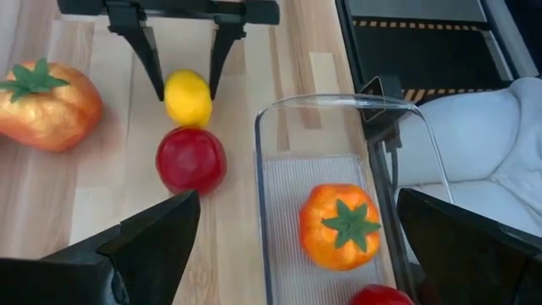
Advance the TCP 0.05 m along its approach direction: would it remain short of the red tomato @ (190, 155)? yes
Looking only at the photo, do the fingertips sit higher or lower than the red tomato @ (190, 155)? lower
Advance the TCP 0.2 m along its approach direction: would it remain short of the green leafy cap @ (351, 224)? no
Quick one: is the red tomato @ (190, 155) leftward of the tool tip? yes
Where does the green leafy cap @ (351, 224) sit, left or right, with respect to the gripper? right
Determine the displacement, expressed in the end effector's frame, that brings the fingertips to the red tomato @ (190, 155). 0.082 m left, then 0.025 m down, then 0.125 m forward
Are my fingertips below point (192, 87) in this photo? yes
